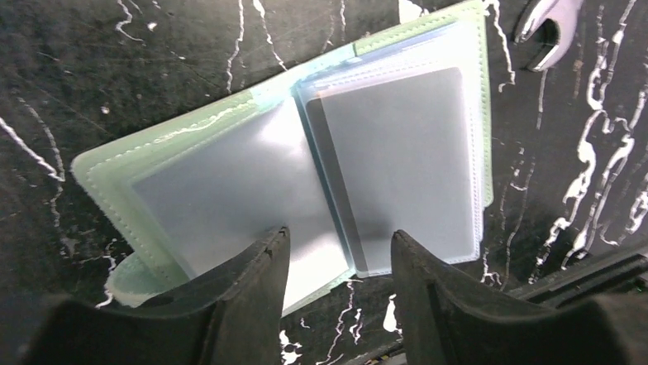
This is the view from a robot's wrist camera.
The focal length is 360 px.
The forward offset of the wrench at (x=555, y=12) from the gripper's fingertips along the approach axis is 9cm.
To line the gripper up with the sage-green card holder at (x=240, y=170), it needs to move 3cm left.
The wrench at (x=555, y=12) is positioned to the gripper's right.
